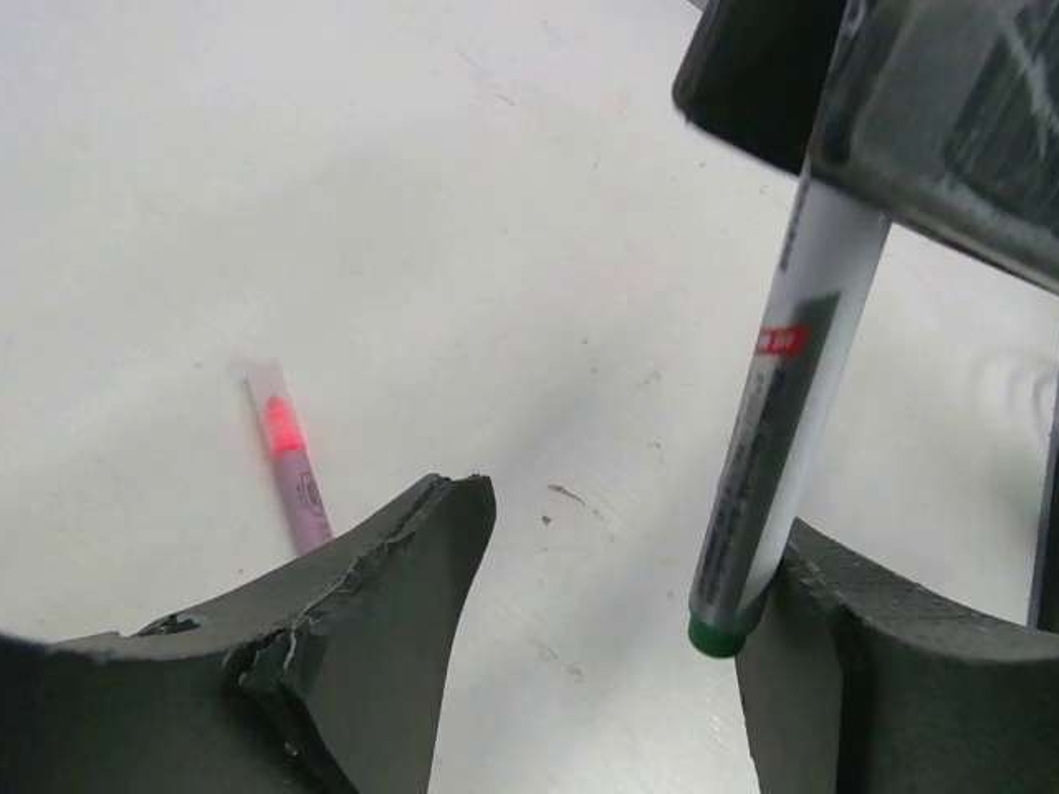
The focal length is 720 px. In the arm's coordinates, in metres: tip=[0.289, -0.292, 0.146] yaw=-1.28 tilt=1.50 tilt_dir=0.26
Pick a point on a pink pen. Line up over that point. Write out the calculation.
Pink pen: pixel (287, 483)
Going straight down, the gripper lands at: (442, 658)
Gap right in the picture: about -0.064 m
Gap up in the picture: about 0.052 m
Picture right, in the arm's axes = (cos(yaw), sin(yaw)) = (cos(-1.28), sin(-1.28)) = (0.287, -0.958)
Picture up, in the arm's axes = (-sin(yaw), cos(yaw)) = (0.958, 0.287)
Move = gap right * picture right + gap up * picture up = -0.064 * (0.287, -0.958) + 0.052 * (0.958, 0.287) = (0.031, 0.076) m
New position = tip + move = (0.289, -0.292) + (0.031, 0.076) = (0.320, -0.216) m
Length of the move = sqrt(0.031^2 + 0.076^2) = 0.082 m
Lined up already (within 0.02 m)? 0.082 >= 0.02, so no
